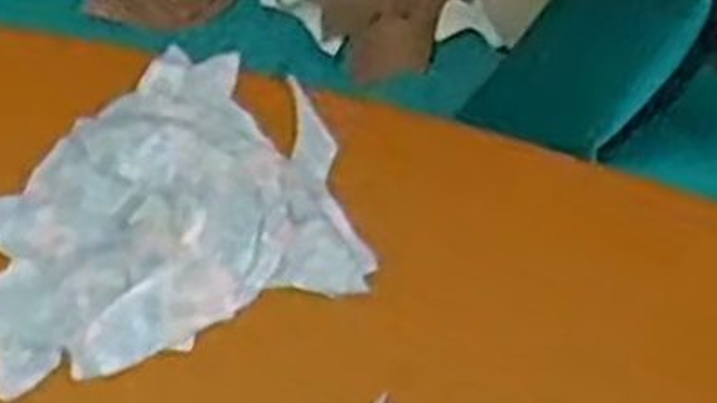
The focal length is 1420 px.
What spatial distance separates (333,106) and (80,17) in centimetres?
20.8

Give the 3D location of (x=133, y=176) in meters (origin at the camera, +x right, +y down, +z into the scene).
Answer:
(-0.104, -0.011, 0.659)

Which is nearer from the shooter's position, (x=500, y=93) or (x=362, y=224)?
(x=362, y=224)

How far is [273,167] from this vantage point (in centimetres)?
65.6

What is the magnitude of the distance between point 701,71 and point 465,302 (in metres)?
0.191

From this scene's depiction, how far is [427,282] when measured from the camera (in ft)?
2.201

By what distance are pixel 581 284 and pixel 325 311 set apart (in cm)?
12.2

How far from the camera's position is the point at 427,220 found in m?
0.665

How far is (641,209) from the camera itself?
2.154ft

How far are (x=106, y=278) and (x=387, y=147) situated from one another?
0.469ft

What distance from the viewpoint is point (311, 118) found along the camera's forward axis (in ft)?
2.233

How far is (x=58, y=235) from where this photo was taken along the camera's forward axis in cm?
64.6

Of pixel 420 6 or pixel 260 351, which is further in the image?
pixel 420 6

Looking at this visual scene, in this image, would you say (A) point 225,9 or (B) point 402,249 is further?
(A) point 225,9

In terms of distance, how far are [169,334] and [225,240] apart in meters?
0.049

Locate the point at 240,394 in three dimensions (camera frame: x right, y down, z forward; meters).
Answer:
(-0.057, 0.093, 0.685)

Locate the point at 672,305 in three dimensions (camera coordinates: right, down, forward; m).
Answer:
(0.148, 0.049, 0.665)

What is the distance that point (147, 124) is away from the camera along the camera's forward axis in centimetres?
67.1

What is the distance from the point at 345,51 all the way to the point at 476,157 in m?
0.166

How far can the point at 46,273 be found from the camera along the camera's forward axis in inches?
25.15

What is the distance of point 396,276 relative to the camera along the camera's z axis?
2.195 feet
